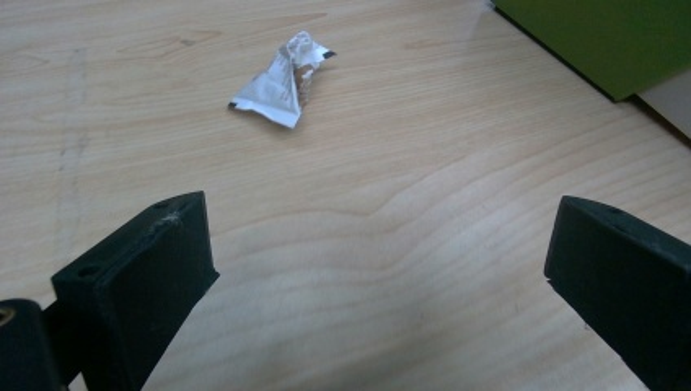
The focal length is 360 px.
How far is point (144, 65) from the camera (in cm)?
21.2
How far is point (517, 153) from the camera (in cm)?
17.4
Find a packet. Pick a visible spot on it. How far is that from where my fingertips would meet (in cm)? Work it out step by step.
Where the fingertips would meet: at (375, 219), depth ~ 11.4 cm
Packet: at (274, 95), depth ~ 17.2 cm
Forward = object depth - fingertip depth = 17.2 - 11.4 = 5.8 cm
Right of the fingertips ~ -4.4 cm
Down from the fingertips ~ -5.6 cm
Straight-line distance = sqrt(forward**2 + right**2 + down**2) = sqrt(5.8**2 + (-4.4)**2 + (-5.6)**2) = 9.2 cm
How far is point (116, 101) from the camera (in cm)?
19.4
